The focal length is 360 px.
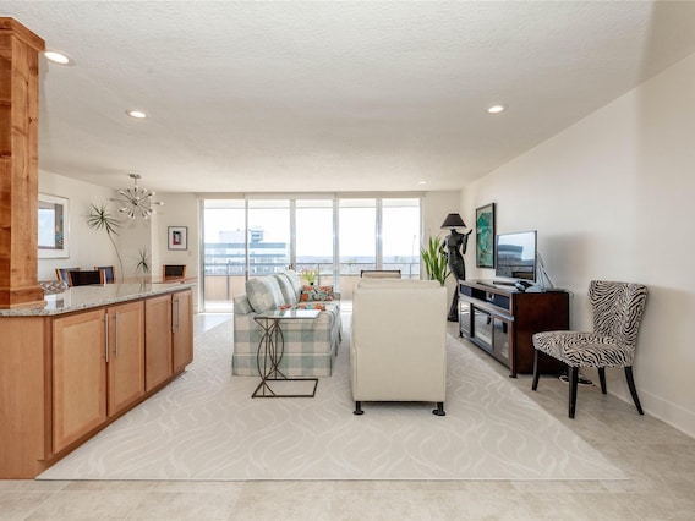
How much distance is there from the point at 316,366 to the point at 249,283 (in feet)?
3.49

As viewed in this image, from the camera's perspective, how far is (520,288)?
3572mm

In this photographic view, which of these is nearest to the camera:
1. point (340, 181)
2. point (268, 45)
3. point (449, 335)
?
point (268, 45)

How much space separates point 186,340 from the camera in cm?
350

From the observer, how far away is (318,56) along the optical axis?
2226 millimetres

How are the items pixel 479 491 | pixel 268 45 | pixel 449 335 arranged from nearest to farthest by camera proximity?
1. pixel 479 491
2. pixel 268 45
3. pixel 449 335

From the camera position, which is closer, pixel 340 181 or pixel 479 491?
pixel 479 491

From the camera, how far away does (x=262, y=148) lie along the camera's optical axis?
4169mm

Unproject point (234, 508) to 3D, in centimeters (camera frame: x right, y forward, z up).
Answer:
(-52, 162, -114)

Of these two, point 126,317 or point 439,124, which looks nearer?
point 126,317

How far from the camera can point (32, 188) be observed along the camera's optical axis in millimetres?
2048

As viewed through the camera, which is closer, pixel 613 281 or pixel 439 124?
pixel 613 281

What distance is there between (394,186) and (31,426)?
580 cm

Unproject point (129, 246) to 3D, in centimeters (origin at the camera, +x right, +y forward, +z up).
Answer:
(-430, 693, 28)

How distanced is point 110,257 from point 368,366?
20.3 feet

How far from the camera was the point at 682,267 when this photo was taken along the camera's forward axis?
2.37 meters

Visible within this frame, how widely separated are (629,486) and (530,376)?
1.69 metres

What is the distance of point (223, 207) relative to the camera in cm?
749

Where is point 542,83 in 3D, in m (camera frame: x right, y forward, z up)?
(1.43, 2.63, 1.30)

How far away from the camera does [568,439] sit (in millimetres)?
2227

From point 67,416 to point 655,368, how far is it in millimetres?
3825

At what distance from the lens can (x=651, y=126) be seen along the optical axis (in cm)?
262

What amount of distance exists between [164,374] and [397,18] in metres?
3.13
